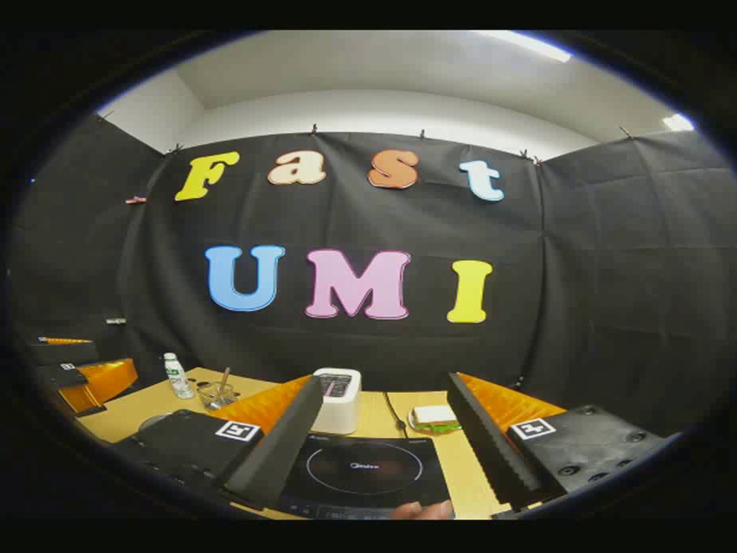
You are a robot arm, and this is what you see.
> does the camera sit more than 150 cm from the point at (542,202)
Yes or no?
no
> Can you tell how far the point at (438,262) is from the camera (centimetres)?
Roughly 83.2 cm from the viewpoint.
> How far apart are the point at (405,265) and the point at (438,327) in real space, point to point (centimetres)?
Roughly 27.8 cm.
